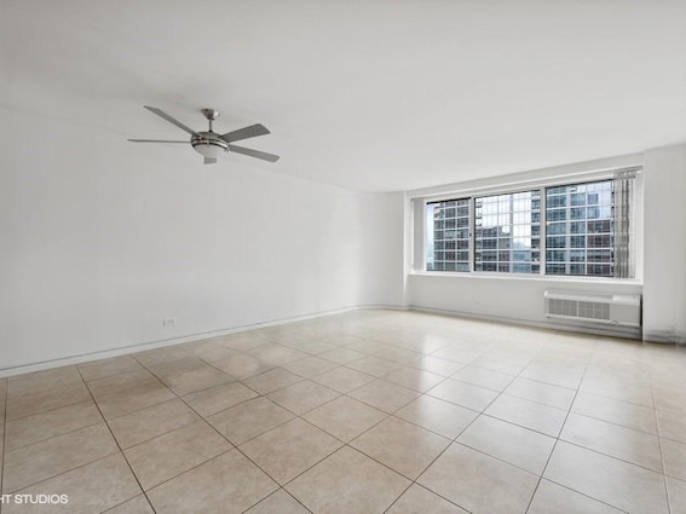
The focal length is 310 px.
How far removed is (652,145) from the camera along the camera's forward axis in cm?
405

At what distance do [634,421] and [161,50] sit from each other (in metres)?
4.41

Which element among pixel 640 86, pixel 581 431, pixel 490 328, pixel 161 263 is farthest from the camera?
pixel 490 328

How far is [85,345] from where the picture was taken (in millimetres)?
3664

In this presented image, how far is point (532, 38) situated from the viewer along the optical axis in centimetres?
203

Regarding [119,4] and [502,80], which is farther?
[502,80]

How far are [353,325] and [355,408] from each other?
115 inches

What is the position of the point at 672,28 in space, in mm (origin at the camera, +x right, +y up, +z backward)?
(2084, 1447, -1937)

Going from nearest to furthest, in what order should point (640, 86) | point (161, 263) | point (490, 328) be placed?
point (640, 86), point (161, 263), point (490, 328)

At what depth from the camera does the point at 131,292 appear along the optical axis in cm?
398

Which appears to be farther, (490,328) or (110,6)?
(490,328)

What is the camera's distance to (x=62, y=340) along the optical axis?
3522 millimetres

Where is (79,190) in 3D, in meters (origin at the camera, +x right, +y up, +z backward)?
(-2.96, 0.75, -3.61)

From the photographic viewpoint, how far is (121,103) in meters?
3.08

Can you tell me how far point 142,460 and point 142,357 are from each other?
221cm

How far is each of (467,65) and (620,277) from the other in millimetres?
4436

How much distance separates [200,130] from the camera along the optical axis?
3695 mm

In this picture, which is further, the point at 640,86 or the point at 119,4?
the point at 640,86

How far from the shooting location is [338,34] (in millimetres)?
2068

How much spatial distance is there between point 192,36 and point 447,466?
3181 mm

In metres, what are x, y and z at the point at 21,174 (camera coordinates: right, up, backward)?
(-3.28, 0.84, -3.30)

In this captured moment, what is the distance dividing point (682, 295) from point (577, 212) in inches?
72.1

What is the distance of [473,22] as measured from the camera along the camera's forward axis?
6.29 ft
